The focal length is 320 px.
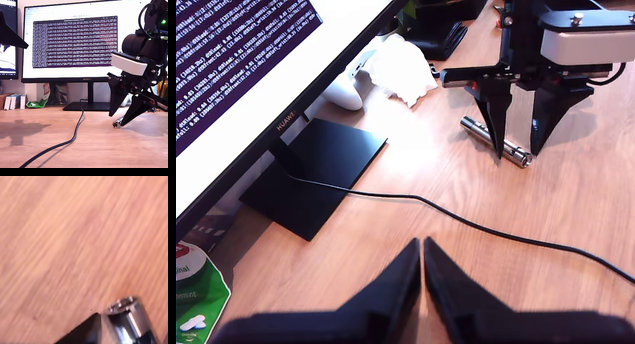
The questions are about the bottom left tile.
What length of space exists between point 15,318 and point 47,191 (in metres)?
0.054

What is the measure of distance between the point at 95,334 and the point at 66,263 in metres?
0.037

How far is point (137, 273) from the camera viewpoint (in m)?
0.148

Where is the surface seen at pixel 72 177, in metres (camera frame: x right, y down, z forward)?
(-0.005, -0.036, 0.140)

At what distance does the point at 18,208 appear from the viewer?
13.7 cm

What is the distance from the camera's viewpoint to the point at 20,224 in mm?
137

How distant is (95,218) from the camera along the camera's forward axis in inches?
5.63

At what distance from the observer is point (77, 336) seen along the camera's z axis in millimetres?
109

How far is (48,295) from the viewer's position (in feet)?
0.460

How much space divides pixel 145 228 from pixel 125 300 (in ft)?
0.116

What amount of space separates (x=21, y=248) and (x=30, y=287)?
16 millimetres

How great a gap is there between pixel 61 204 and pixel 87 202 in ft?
0.038

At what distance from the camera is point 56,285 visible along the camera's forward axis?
0.462 feet

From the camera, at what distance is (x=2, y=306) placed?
13.7 cm

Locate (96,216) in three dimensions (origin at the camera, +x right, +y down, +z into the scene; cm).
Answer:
(0.6, -1.9, 14.3)

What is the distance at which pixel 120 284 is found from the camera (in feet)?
0.481

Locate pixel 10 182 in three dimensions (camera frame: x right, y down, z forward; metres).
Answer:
(-0.029, -0.032, 0.136)
